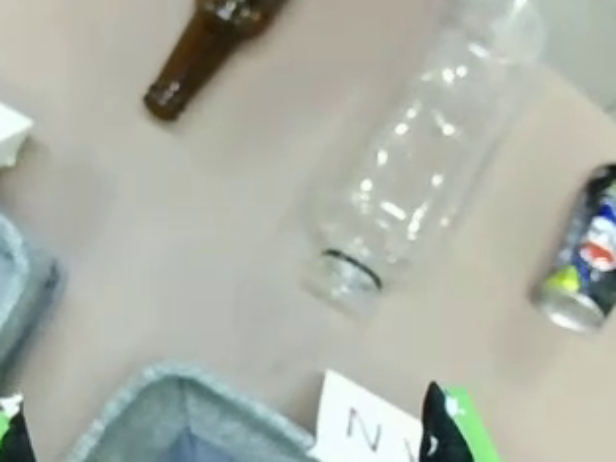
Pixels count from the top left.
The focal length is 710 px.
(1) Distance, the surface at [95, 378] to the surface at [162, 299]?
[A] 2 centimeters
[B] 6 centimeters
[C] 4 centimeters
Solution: B
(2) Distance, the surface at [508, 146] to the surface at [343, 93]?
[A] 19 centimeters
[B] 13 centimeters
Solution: B
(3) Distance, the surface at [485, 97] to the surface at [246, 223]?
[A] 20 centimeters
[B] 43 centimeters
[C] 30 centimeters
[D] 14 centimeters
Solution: A
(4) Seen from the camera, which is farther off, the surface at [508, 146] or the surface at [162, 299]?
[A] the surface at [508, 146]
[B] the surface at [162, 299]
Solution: A
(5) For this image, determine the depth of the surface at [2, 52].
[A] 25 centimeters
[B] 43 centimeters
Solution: B
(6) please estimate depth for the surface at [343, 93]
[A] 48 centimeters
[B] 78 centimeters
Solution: A
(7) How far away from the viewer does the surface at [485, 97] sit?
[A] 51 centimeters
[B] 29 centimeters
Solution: A
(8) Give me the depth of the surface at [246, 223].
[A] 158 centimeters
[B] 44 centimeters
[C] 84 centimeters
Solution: B
